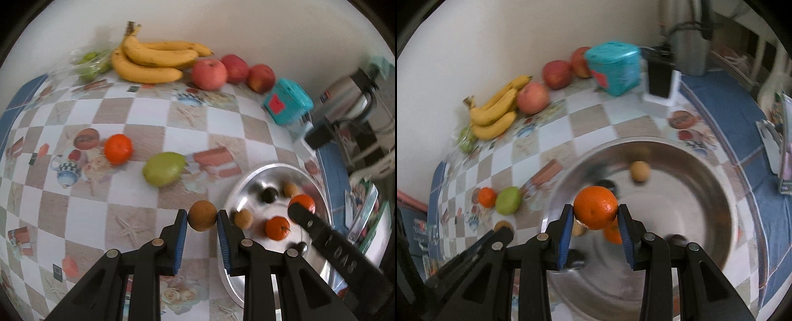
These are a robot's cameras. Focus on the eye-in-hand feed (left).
Q: Range to the bowl @ [249, 180], in m? Return JSON.
A: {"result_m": 0.191}
Q: Depth estimate for the worktop @ [99, 197], please. In m, please. Return JSON.
A: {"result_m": 0.167}
Q: What's the spatial distance between the bowl @ [249, 180] and the brown fruit @ [202, 215], in m? Return JSON.
A: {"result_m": 0.100}
Q: Which is the more distant of the brown fruit @ [202, 215] and the point at [266, 165]? Return JSON.
A: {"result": "point at [266, 165]"}
Q: I want the depth gap: how far behind the point at [156, 212] is the point at [124, 83], in m? Return JSON.
A: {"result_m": 0.066}
Q: please estimate depth for the point at [126, 103]
In m, please. Return JSON.
A: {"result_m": 0.226}
Q: Compare the depth of the point at [125, 261] and the point at [319, 211]; which is closer to the camera? Return JSON.
A: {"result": "point at [125, 261]"}
Q: Can you tell how far the point at [194, 135] is from the camera, in m? Return JSON.
A: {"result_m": 0.232}
